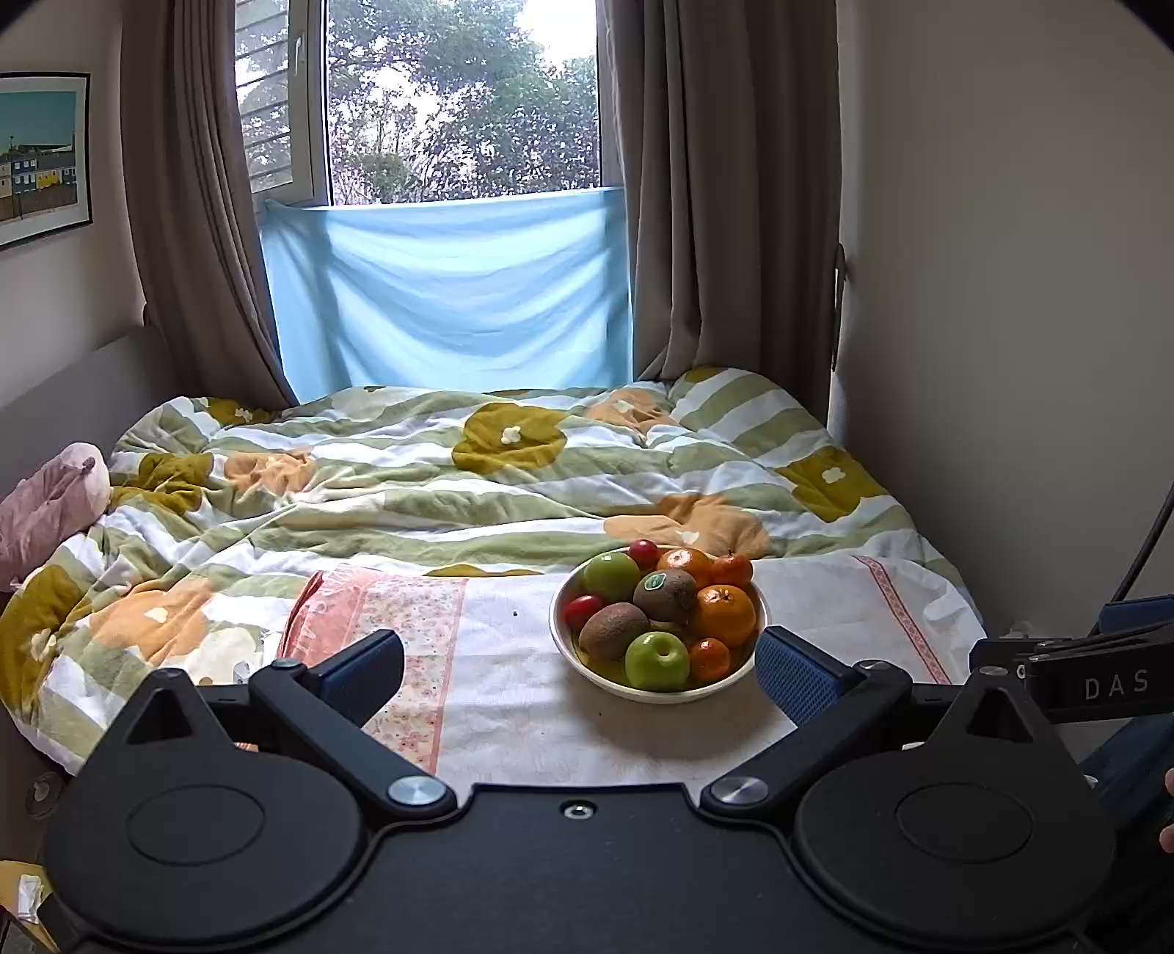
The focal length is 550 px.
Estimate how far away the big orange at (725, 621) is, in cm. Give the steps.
True span: about 5.0 cm
Opposite edges: (722, 642), (731, 585)
Span in the image = sqrt((731 - 722)^2 + (642 - 585)^2) = 58 px
Depth = focal length * true span / span in the image = 550 * 5.0 / 58 = 47.4 cm
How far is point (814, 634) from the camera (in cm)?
48.9
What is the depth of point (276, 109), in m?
1.200
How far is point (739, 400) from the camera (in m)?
1.277
